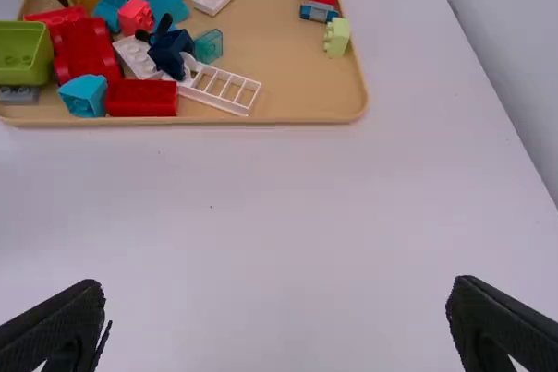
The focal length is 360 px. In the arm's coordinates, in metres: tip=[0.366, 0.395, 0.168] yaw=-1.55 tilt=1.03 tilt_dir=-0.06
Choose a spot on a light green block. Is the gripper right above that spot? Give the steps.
Light green block: pixel (337, 32)
Where the gripper would land: (243, 361)
Error right in the image ≈ 0.091 m
Error up in the image ≈ 0.328 m
Image right, in the arm's axes = (cos(yaw), sin(yaw)) = (cos(-1.55), sin(-1.55)) = (0.021, -1.000)
Image up, in the arm's axes = (-sin(yaw), cos(yaw)) = (1.000, 0.021)
Move = error right * image right + error up * image up = 0.091 * (0.021, -1.000) + 0.328 * (1.000, 0.021) = (0.330, -0.084) m
New position = tip + move = (0.366, 0.395) + (0.330, -0.084) = (0.696, 0.311) m
Length of the move = sqrt(0.330^2 + (-0.084)^2) = 0.341 m
Lined up (within 0.02 m)? 0.341 >= 0.02, so no
